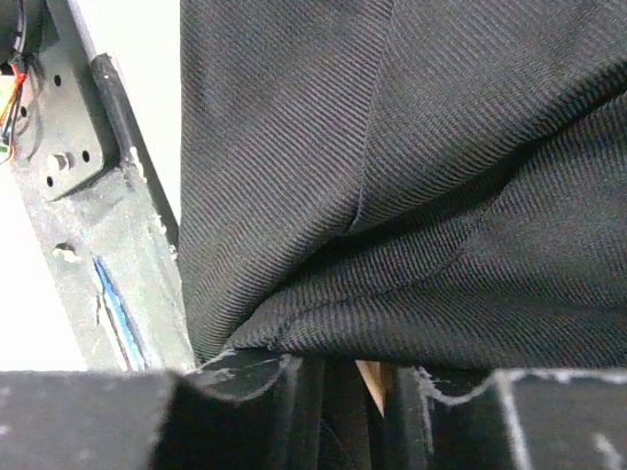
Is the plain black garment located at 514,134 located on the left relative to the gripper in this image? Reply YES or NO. NO.
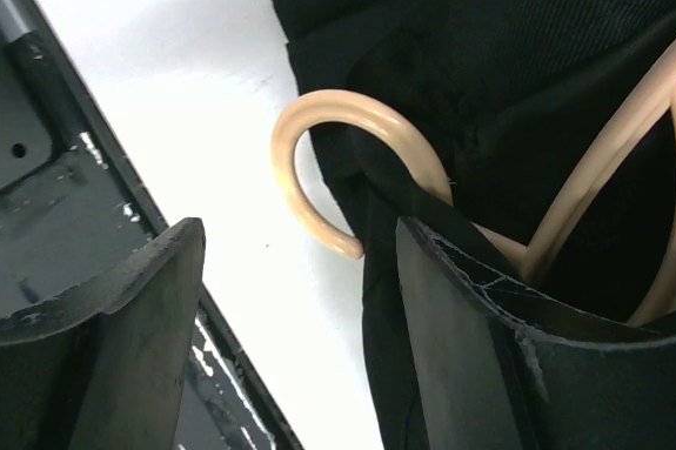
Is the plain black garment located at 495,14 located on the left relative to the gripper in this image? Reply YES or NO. NO.
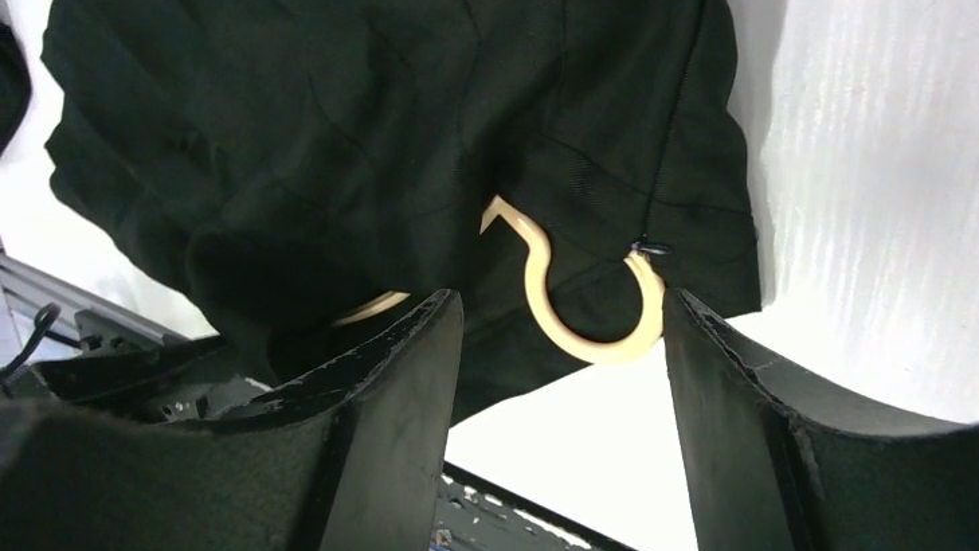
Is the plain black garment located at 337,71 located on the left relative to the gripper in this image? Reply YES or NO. YES.
